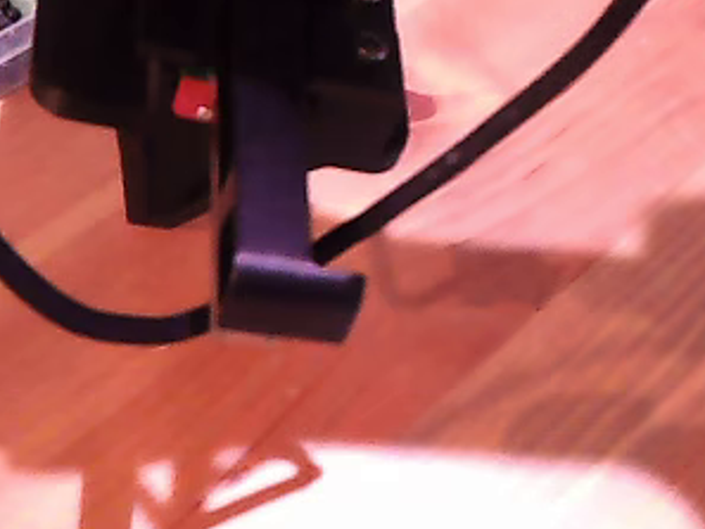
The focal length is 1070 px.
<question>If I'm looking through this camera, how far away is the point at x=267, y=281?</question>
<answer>Approximately 132 millimeters</answer>
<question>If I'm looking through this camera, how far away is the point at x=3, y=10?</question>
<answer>Approximately 269 millimeters</answer>
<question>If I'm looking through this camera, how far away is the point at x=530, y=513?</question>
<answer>Approximately 237 millimeters</answer>
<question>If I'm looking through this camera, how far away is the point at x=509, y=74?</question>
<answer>Approximately 299 millimeters</answer>
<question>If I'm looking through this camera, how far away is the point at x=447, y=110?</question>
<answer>Approximately 290 millimeters</answer>
